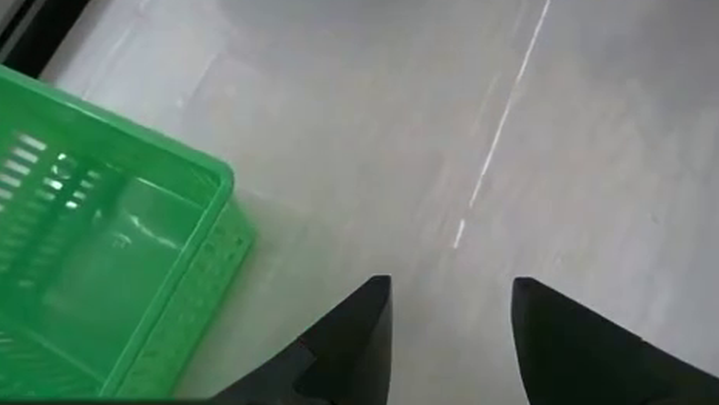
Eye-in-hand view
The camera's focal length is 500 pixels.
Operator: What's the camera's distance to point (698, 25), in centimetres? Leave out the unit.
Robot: 22.0
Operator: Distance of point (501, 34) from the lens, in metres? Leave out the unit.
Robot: 0.242
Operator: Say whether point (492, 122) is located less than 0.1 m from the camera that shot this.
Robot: No.
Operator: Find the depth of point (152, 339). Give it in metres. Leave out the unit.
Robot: 0.179
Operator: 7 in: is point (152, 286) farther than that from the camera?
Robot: Yes.
